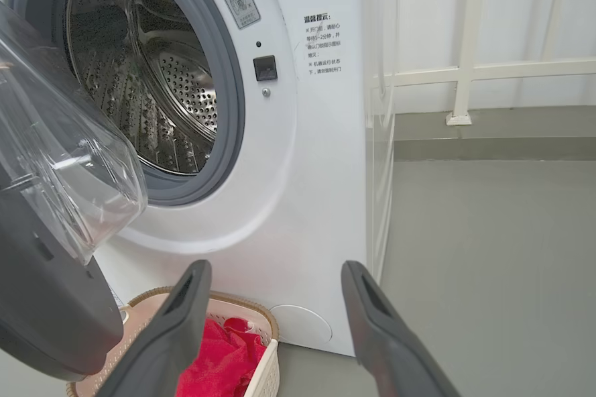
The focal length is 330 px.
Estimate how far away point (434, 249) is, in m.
0.734
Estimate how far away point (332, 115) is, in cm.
31.1
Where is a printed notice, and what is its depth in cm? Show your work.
Position in the image: (323, 43)
Edge pixels: (305, 44), (341, 43)
Span in the image = √((341 - 305)² + (44 - 43)²) = 36 px
Physical span ≈ 3.0 cm
Distance from the camera = focal length · physical span / span in the image = 330 · 3.0 / 36 = 27.5 cm
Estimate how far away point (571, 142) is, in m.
0.894
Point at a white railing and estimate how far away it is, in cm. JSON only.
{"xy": [472, 72], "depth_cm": 99.6}
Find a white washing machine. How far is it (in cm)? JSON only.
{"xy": [267, 157], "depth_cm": 38.4}
